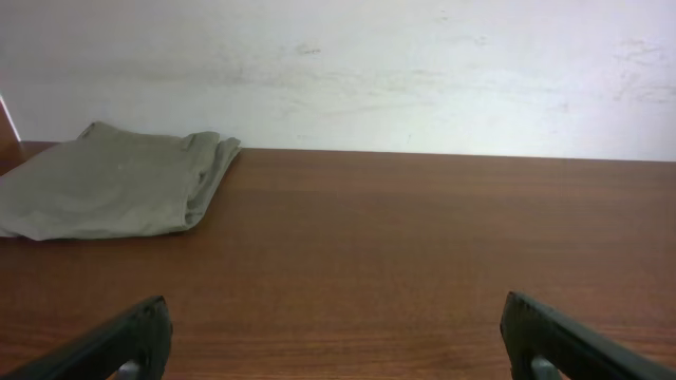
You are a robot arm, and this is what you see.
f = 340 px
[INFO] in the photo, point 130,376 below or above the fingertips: below
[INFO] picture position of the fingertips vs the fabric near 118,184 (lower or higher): lower
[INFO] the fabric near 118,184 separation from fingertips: 18 inches
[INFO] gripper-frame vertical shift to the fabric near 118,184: down: 4 inches
